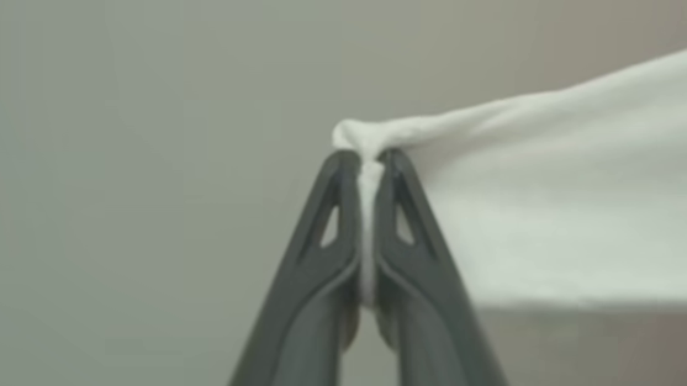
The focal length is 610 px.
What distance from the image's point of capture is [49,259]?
0.308m

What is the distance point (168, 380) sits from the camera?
33.3 centimetres

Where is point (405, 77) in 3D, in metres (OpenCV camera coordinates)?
(0.027, -0.051, 0.261)

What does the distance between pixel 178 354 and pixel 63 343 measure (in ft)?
0.212

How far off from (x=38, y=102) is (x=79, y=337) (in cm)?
13.1

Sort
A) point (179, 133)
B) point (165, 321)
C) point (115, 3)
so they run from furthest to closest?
1. point (165, 321)
2. point (179, 133)
3. point (115, 3)

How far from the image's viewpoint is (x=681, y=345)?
1.055ft

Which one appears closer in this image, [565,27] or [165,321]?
[565,27]

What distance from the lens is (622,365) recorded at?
0.325 metres

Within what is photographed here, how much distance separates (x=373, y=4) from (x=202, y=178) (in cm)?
11.2

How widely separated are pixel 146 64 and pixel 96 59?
2.2 centimetres

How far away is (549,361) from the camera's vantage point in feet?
1.072

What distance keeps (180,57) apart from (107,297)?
0.135m

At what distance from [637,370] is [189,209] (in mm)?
246

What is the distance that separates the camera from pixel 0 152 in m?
0.283

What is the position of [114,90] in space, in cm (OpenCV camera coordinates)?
(-10.2, -4.6, 26.4)

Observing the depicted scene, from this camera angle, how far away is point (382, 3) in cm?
24.7

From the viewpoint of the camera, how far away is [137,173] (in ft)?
0.922

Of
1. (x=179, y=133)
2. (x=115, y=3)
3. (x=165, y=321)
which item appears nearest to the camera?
(x=115, y=3)

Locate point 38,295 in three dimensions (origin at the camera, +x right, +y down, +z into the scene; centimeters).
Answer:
(-16.0, 5.3, 32.0)

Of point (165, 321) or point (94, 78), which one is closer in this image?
point (94, 78)

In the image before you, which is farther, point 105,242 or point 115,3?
point 105,242

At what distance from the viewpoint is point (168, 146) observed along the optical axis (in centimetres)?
27.5
